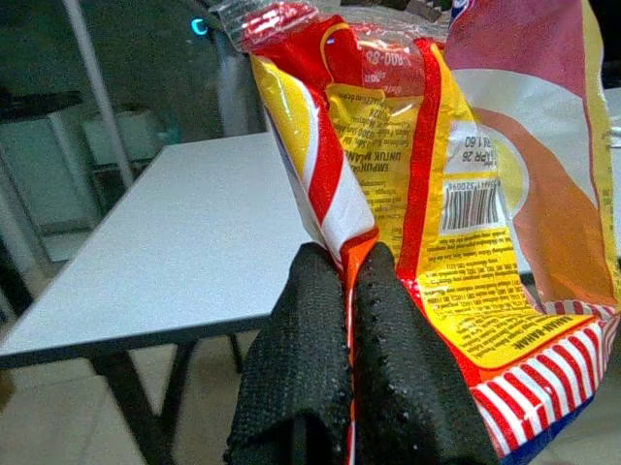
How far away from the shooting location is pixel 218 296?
1.246 ft

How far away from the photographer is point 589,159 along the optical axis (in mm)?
130

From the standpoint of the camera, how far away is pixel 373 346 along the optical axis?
63 mm

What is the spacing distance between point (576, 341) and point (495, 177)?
0.185ft

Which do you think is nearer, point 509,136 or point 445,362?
point 445,362

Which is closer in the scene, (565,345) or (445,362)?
(445,362)

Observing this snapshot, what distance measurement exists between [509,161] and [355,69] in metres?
0.070

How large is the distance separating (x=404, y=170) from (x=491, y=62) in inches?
1.73

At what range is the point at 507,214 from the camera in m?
0.140

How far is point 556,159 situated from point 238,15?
0.112m

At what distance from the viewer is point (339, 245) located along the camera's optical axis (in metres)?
0.081

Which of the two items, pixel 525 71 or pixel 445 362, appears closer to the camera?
pixel 445 362

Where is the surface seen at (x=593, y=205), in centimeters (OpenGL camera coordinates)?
(9.4, 0.7, -13.0)

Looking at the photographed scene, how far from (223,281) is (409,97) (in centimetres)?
32.4

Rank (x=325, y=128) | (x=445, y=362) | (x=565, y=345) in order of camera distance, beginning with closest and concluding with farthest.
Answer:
(x=445, y=362)
(x=325, y=128)
(x=565, y=345)

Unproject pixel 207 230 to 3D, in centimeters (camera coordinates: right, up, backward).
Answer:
(-13.5, -0.4, -51.2)

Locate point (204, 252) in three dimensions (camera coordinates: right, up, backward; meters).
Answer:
(-0.124, -0.030, -0.460)

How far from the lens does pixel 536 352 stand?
106 mm

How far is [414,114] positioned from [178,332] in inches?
11.79

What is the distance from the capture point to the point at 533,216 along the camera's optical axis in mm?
139

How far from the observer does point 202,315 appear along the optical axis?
0.357m

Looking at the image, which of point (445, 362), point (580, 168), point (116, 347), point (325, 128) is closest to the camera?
point (445, 362)

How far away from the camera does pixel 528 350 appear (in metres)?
0.107
